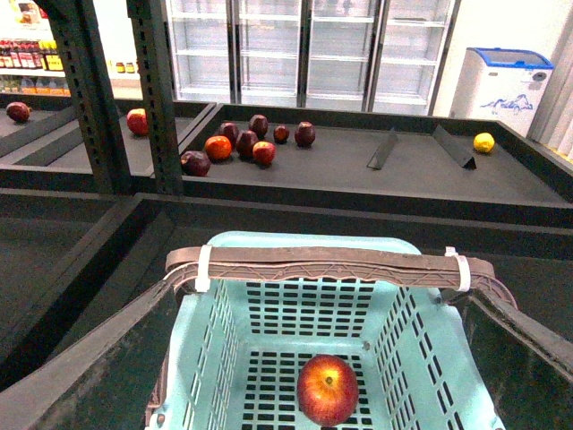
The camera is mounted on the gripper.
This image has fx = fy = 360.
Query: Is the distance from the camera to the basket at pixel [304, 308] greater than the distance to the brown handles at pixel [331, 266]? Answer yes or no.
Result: yes
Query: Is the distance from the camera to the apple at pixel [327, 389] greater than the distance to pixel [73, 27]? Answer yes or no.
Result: no
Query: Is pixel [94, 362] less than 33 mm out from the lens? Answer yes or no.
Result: no
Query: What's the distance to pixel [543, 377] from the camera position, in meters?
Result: about 0.071 m
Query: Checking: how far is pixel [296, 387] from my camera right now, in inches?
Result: about 19.9 in
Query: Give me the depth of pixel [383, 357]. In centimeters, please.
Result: about 51.1 cm
